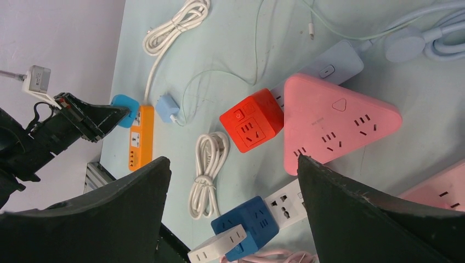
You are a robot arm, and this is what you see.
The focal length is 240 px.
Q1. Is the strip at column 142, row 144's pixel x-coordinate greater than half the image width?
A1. no

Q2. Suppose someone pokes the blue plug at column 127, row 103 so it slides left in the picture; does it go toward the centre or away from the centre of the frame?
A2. away from the centre

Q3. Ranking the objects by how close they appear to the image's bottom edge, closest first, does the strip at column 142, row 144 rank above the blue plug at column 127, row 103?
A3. yes

